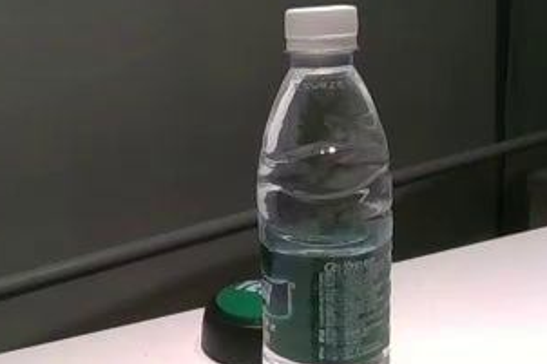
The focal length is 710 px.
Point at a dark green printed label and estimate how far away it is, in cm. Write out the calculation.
Pixel: (326, 303)
Endpoints: (265, 305), (389, 303)
Apparent size = √((389 − 265)² + (305 − 303)²) = 124 px
Real size ≈ 5.5 cm
Depth = focal length × real size / apparent size = 710 × 5.5 / 124 = 31.5 cm
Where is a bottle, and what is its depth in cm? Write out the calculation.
Pixel: (323, 176)
Endpoints: (261, 245), (390, 245)
Apparent size = 390 − 261 = 129 px
Real size ≈ 5.6 cm
Depth = focal length × real size / apparent size = 710 × 5.6 / 129 = 30.8 cm
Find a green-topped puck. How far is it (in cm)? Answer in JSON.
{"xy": [230, 330], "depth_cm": 46.0}
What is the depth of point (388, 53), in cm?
124.6
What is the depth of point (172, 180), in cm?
106.9
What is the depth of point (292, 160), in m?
0.302
